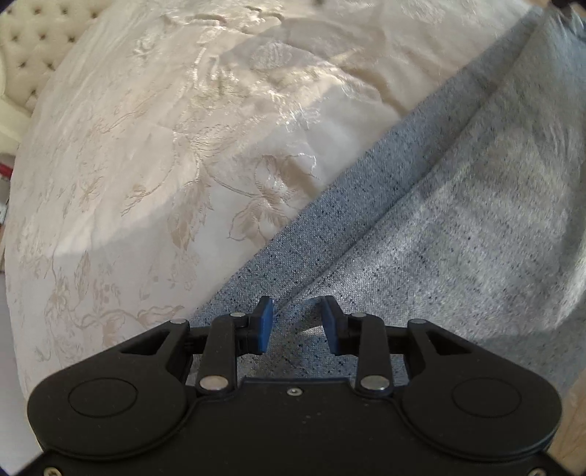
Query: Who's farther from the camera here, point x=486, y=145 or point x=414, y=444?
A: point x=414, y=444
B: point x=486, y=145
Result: B: point x=486, y=145
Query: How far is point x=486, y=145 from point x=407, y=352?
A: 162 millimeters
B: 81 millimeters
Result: A: 162 millimeters
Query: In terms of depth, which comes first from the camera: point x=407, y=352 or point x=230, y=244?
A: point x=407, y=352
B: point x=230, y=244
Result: A: point x=407, y=352
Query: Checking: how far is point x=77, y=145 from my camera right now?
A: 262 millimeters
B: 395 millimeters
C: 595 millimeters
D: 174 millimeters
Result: B: 395 millimeters
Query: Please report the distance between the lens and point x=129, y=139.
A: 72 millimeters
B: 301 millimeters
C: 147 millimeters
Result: B: 301 millimeters
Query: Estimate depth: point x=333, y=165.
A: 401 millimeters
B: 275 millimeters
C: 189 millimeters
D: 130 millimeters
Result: C: 189 millimeters
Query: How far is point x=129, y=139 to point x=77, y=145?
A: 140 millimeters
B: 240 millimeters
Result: B: 240 millimeters
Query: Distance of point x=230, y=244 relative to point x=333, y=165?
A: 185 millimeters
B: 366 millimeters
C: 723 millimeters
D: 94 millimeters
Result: D: 94 millimeters
